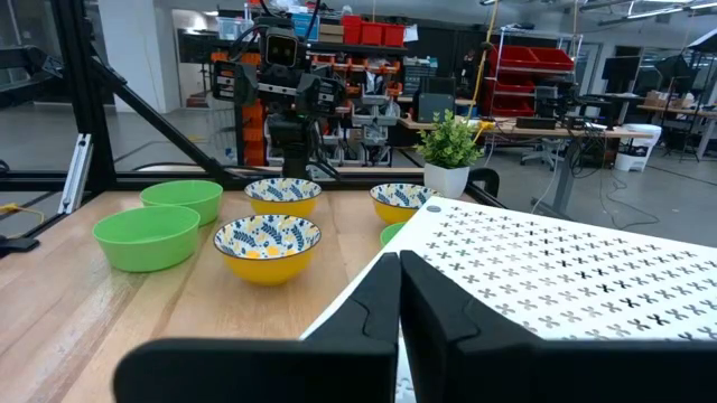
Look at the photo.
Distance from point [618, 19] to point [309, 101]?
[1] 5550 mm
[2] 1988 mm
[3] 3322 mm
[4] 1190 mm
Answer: [1] 5550 mm
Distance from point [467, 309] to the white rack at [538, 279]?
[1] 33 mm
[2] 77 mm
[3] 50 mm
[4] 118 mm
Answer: [4] 118 mm
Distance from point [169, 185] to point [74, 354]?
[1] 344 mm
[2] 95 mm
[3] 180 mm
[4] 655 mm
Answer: [1] 344 mm
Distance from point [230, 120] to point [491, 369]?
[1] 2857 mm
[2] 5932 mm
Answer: [1] 2857 mm
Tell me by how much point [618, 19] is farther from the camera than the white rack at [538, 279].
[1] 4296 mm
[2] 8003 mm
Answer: [1] 4296 mm
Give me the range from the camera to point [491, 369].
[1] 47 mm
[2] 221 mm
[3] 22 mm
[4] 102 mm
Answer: [1] 47 mm
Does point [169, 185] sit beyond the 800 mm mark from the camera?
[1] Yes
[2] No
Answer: [2] No
